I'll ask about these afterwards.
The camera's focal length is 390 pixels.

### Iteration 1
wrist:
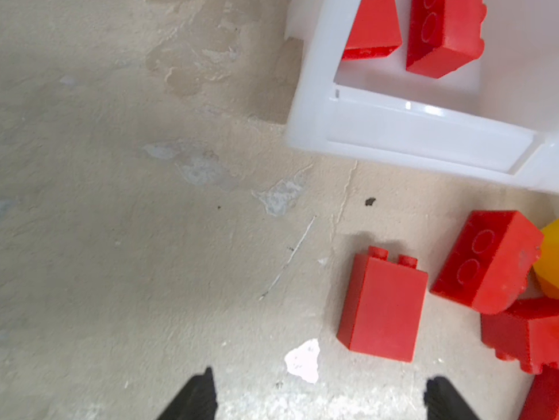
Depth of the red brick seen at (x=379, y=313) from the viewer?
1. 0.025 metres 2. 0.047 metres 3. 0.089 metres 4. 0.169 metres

4. 0.169 metres

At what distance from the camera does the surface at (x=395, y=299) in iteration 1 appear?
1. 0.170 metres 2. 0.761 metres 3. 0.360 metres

1. 0.170 metres

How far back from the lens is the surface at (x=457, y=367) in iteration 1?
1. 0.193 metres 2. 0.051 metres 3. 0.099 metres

1. 0.193 metres


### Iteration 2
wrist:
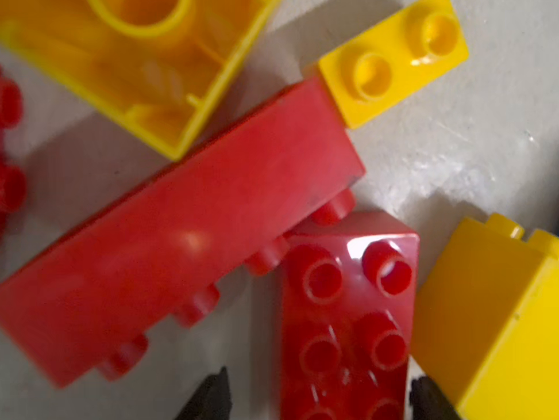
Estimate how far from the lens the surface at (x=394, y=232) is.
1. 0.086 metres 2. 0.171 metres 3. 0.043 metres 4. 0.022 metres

1. 0.086 metres

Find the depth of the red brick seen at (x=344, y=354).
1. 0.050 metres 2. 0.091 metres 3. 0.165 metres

2. 0.091 metres


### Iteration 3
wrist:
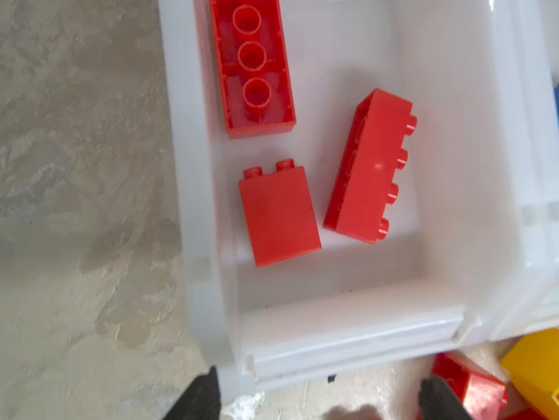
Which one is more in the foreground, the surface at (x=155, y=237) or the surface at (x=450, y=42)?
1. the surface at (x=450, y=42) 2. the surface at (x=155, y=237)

1. the surface at (x=450, y=42)


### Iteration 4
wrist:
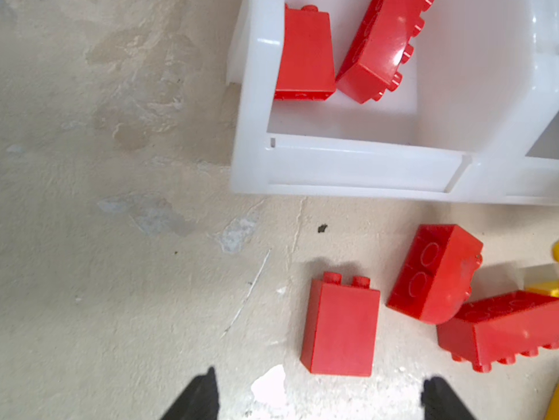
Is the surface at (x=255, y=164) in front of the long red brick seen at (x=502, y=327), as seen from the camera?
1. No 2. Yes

2. Yes


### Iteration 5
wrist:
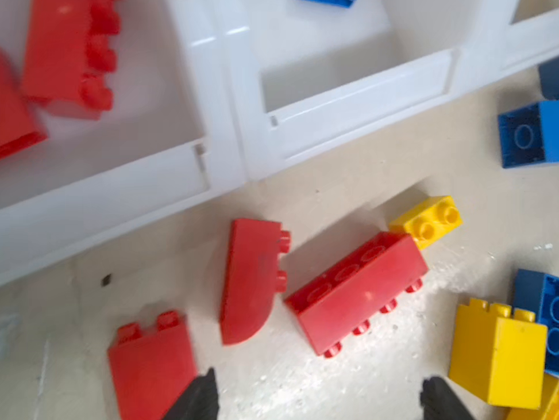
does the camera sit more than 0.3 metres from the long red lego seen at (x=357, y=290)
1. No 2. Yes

1. No

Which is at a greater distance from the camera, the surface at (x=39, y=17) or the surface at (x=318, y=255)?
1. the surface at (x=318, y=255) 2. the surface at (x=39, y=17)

1. the surface at (x=318, y=255)

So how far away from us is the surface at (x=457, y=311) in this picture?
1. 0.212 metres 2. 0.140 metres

1. 0.212 metres

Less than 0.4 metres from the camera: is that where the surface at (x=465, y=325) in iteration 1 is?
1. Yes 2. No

1. Yes

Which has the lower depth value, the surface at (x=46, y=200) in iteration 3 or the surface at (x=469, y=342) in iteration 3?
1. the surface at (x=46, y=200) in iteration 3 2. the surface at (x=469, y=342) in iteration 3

2. the surface at (x=469, y=342) in iteration 3

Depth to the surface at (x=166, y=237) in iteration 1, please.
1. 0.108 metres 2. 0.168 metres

2. 0.168 metres

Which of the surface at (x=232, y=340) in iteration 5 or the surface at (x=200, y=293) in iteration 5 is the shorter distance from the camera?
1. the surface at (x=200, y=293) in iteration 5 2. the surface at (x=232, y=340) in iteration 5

2. the surface at (x=232, y=340) in iteration 5

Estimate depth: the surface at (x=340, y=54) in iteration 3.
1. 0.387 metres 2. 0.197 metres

2. 0.197 metres

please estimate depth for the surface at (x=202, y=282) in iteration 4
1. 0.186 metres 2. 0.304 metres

1. 0.186 metres

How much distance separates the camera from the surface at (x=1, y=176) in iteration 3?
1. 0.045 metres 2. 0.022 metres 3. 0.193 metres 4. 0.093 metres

3. 0.193 metres

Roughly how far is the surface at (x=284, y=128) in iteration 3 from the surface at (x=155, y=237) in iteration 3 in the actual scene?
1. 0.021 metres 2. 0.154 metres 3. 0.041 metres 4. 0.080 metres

4. 0.080 metres

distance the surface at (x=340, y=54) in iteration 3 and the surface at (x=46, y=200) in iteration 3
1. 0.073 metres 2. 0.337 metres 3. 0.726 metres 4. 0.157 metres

4. 0.157 metres

